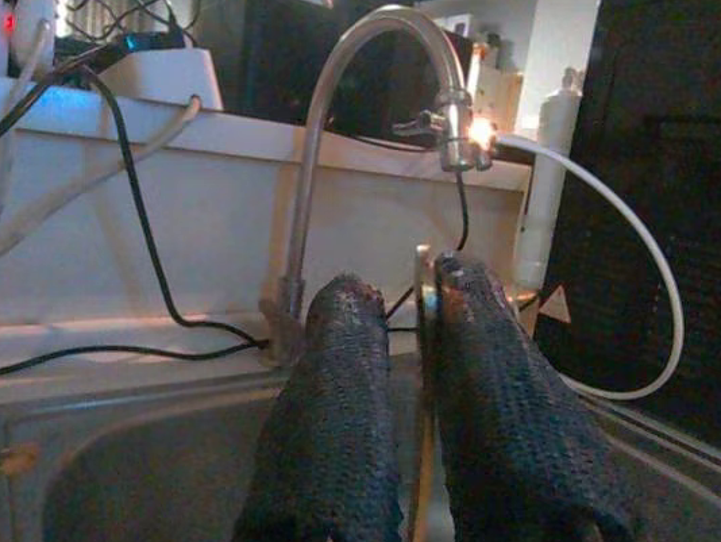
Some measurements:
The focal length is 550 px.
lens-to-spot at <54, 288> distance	467 mm.
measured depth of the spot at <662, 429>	550 mm.
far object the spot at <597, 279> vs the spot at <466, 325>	The spot at <597, 279>.
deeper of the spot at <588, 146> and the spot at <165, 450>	The spot at <588, 146>.
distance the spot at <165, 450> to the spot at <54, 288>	168 mm.
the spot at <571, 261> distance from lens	614 mm.
